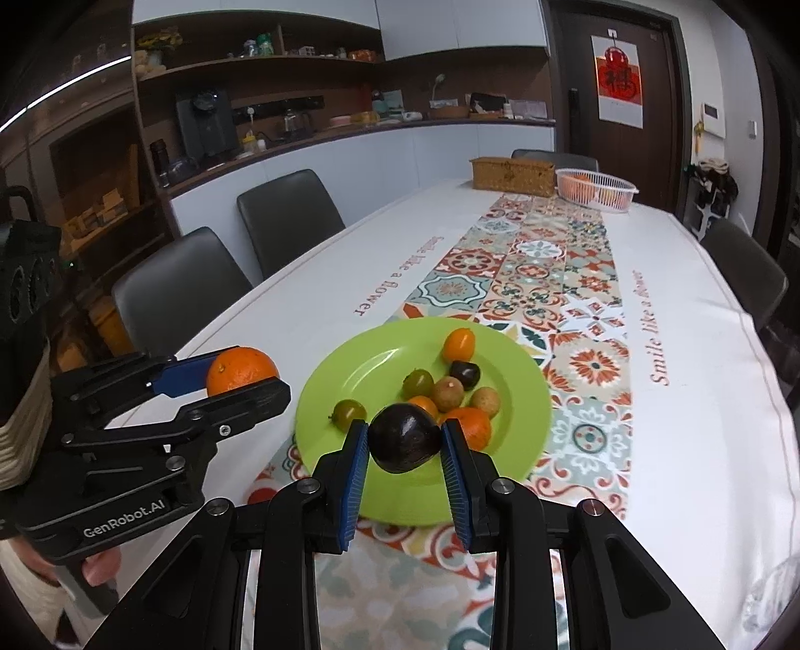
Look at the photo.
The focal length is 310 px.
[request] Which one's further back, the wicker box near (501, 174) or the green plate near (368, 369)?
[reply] the wicker box
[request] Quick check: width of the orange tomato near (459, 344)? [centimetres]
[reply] approximately 2.9 cm
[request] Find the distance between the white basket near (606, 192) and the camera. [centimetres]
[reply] approximately 65.3 cm
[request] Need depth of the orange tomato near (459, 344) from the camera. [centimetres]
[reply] approximately 28.1 cm
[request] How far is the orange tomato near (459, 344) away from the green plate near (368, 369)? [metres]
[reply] approximately 0.094 m
